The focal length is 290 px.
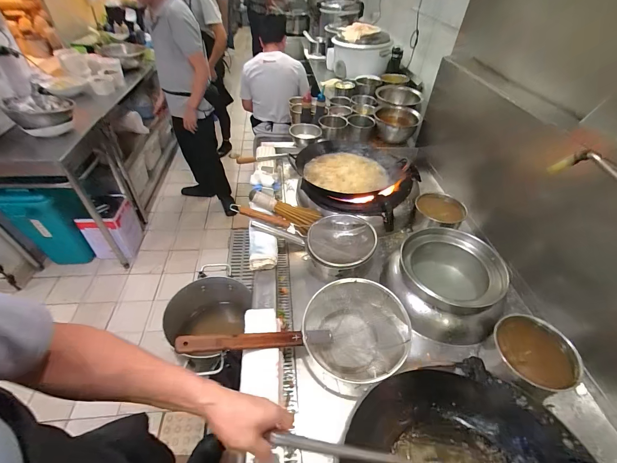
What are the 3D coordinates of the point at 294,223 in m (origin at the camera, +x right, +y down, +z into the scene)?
(-0.052, -0.030, 1.113)

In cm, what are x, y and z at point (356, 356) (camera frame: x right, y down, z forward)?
(13.5, 34.8, 82.0)

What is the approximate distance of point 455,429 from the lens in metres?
0.651

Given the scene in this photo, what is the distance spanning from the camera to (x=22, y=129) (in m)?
1.283

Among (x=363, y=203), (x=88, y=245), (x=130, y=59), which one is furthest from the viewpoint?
(x=130, y=59)

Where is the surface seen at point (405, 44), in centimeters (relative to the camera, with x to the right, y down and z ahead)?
(61.6, -119.0, 187.0)

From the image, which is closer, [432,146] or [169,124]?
[432,146]

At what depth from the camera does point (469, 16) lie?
156.8cm

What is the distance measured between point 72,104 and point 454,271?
1830 mm

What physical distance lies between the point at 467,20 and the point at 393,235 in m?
1.335

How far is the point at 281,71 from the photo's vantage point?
190.5 cm

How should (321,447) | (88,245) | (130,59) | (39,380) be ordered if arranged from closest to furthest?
(39,380)
(321,447)
(88,245)
(130,59)

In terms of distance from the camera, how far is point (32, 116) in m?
1.260

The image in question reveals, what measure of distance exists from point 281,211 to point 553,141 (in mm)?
959

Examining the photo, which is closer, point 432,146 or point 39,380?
point 39,380

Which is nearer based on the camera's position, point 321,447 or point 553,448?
point 321,447

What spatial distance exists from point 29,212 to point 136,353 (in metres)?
1.605

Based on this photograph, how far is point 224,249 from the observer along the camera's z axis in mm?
2016

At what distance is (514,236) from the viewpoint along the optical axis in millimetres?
1165

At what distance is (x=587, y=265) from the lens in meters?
0.895

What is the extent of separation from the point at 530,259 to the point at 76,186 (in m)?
1.999

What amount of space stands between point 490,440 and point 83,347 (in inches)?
30.89

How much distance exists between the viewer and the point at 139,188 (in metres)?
2.387
